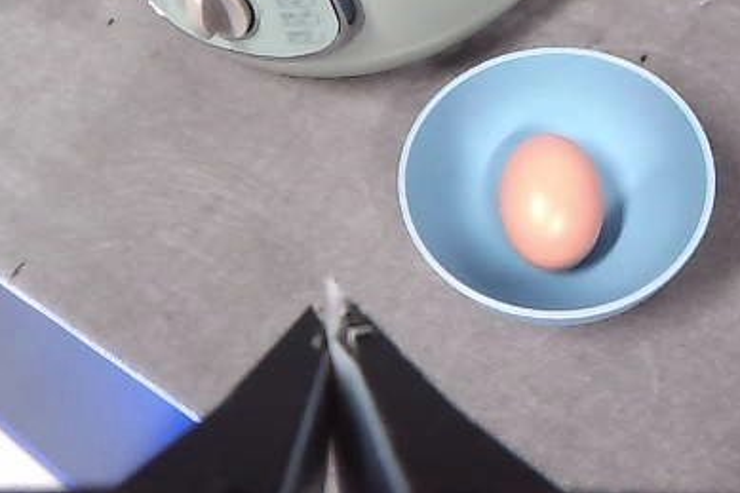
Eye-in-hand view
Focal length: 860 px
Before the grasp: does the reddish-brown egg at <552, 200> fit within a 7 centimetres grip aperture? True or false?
True.
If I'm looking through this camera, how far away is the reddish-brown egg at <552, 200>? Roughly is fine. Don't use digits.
Thirty-five centimetres.
